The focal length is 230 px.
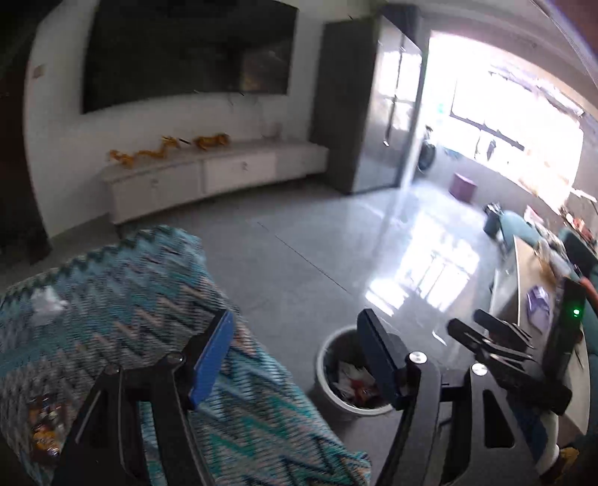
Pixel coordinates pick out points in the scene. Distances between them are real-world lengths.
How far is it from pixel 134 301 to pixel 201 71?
1565mm

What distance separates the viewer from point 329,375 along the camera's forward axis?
58.8cm

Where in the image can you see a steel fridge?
[389, 112]

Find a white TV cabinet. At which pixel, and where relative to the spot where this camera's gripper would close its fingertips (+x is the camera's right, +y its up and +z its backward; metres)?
(209,176), offset (-0.570, 0.537, -1.261)

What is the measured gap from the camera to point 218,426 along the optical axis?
189mm

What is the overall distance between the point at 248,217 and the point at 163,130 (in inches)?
34.54

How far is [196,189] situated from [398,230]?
4.940 ft

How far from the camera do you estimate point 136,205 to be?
1122 mm

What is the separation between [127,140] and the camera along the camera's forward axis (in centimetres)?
104.5

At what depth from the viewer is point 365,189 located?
2165mm

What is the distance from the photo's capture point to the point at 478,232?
199.6cm

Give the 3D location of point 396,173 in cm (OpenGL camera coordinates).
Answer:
(120.6, 94.2, -246.3)

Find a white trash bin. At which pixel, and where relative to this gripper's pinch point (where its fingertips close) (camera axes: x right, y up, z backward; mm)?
[324,389], offset (63, -263, -303)

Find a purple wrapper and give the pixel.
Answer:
(538, 303)

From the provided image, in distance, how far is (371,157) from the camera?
1.933 meters

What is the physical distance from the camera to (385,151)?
2.051 meters

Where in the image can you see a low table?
(523, 280)

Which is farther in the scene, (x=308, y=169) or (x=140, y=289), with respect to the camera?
(x=308, y=169)

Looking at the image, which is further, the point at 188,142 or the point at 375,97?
the point at 375,97

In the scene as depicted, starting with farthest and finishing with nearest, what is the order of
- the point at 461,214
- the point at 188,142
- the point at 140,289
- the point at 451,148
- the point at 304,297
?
the point at 451,148 → the point at 461,214 → the point at 188,142 → the point at 304,297 → the point at 140,289

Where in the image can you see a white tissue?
[47,305]

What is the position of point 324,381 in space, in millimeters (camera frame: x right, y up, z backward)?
(64, -286, -451)

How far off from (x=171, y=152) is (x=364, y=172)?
1645mm
